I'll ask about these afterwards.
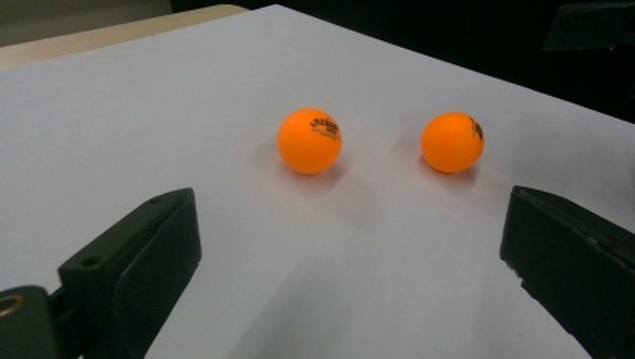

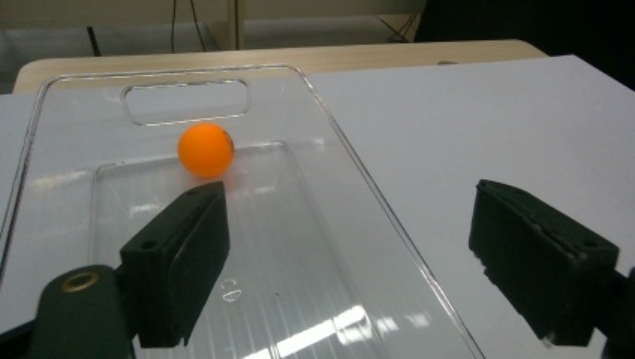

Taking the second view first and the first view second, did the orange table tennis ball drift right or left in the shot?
Right.
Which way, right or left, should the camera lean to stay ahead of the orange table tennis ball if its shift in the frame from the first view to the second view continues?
Left.
